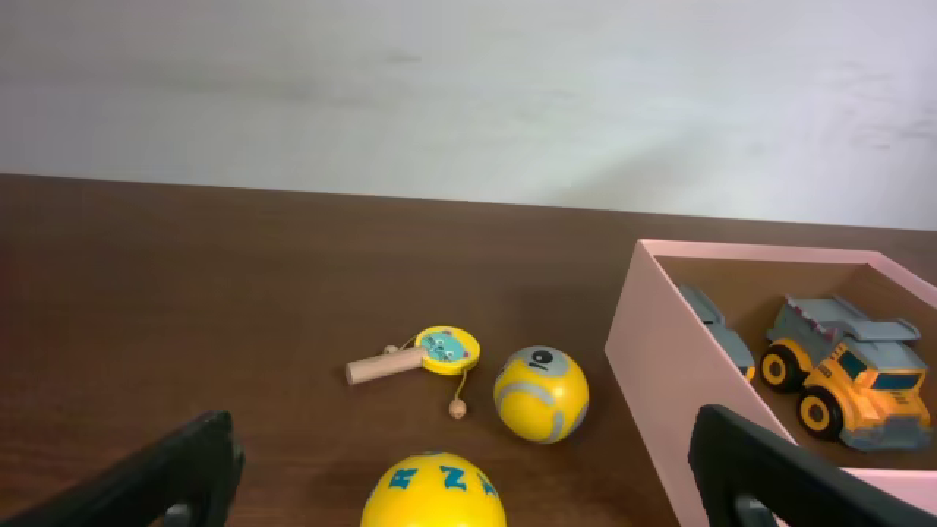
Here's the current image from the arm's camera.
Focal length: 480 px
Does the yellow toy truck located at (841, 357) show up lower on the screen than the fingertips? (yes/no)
no
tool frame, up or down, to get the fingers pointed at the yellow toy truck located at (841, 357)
down
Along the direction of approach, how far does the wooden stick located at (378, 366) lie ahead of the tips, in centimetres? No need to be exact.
19
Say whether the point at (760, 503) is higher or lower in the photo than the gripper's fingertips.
lower
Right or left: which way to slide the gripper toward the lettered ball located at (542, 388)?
right
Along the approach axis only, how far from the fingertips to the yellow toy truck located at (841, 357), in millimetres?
179
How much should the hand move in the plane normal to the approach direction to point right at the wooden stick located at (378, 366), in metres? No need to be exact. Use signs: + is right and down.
[-0.06, 0.14]
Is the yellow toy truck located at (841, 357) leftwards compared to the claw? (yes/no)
no
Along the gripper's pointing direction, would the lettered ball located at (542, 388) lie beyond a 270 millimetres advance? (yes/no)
no
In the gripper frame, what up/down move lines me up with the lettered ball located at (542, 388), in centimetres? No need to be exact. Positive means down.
11
